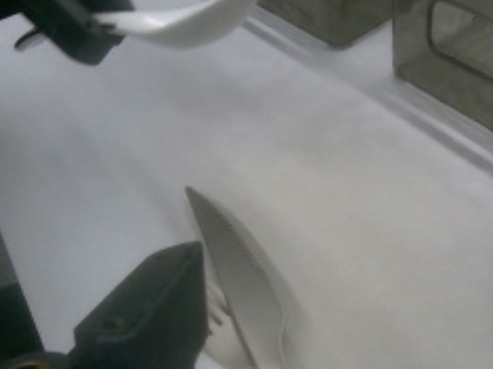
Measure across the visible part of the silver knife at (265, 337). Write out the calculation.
Physical size ≈ 1.5 cm
Edges: (246, 345), (281, 331)
Apparent size = sqrt((281 - 246)^2 + (345 - 331)^2) = 38 px
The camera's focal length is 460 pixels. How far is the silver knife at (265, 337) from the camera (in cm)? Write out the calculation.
Depth = focal length * physical size / apparent size = 460 * 1.5 / 38 = 18.2 cm
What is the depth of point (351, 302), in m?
0.200
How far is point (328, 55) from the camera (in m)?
0.317
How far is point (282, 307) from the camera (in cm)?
19.1
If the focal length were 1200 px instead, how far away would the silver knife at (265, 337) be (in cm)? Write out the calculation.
Depth = focal length * physical size / apparent size = 1200 * 1.5 / 38 = 47.4 cm
